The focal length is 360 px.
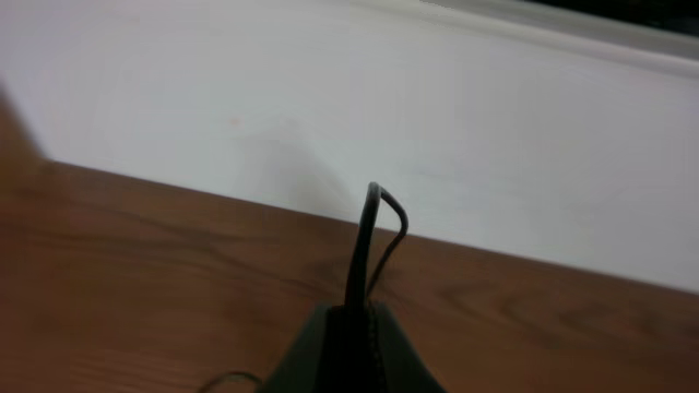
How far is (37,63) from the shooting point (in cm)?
48.0

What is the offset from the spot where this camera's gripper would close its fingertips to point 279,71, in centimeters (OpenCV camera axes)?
(-9.0, -19.0, 34.7)

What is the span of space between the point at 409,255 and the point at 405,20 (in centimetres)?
36.9

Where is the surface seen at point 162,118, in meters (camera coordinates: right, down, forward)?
(-0.281, -0.116, 0.521)

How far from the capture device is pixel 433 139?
0.483 metres

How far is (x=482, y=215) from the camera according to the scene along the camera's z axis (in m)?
0.576

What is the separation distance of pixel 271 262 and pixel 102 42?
37.2 cm

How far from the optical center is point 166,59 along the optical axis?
0.450 metres

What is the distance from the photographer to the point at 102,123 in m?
0.543

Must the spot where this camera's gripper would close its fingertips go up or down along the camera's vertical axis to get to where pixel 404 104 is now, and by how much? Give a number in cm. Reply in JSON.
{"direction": "up", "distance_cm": 15.1}

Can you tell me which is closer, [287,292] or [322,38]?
[322,38]

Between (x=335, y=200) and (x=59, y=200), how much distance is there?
450 mm

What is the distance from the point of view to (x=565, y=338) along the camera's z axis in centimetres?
54.2

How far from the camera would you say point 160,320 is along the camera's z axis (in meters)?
0.471

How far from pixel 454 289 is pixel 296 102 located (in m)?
0.379

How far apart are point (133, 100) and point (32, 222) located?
0.828 feet

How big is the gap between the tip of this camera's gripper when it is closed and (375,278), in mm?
472

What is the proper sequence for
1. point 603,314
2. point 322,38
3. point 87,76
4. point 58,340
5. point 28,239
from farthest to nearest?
1. point 603,314
2. point 28,239
3. point 87,76
4. point 58,340
5. point 322,38

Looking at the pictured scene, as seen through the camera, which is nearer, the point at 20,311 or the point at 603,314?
the point at 20,311

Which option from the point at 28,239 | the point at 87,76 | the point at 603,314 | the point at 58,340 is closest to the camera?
the point at 58,340

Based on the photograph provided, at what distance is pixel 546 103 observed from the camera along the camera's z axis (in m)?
0.423

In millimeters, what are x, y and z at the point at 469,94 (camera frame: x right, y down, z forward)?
(142, -124, 429)

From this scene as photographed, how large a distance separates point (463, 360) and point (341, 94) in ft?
1.319

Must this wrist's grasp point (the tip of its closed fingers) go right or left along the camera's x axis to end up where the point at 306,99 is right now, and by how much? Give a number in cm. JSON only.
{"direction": "left", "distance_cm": 5.9}

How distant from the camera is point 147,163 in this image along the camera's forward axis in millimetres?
595

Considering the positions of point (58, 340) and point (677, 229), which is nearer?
point (58, 340)

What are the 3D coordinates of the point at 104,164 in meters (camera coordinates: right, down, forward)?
(-0.430, -0.057, 0.610)
